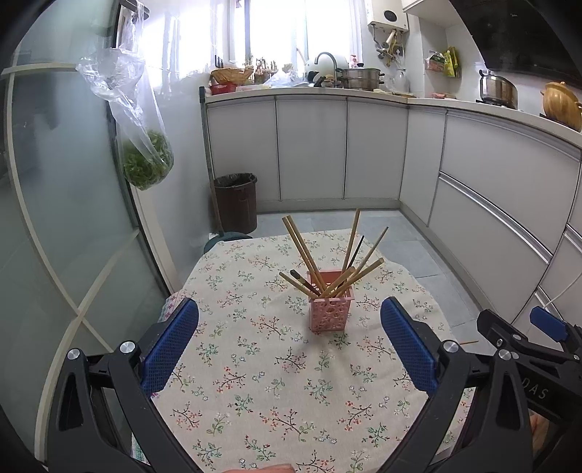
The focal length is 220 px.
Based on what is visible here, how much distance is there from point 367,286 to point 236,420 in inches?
15.84

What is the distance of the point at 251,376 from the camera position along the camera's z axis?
33.0 centimetres

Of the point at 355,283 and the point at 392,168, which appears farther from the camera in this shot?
the point at 392,168

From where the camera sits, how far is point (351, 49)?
1.31 m

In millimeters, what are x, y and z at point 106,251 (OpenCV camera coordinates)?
(-346, 26, 314)

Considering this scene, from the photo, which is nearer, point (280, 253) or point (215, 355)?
point (215, 355)

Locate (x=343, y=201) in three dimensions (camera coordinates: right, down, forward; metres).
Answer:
(0.341, -0.236, 1.419)

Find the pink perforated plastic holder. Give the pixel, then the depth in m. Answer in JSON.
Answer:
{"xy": [331, 313], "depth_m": 0.383}

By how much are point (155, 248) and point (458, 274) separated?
1.19 m

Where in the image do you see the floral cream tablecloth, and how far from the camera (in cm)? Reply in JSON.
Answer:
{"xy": [276, 378], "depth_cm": 32.7}

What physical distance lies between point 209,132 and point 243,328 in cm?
114.1

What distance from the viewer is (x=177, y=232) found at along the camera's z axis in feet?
2.70

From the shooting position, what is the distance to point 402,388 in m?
0.28

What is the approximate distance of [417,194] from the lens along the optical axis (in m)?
1.16

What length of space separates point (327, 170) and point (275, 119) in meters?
0.44

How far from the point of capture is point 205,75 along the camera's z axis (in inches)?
39.05

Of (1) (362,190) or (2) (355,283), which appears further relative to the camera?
(1) (362,190)

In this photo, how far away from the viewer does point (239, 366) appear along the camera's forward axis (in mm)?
345

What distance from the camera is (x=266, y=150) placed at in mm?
1226
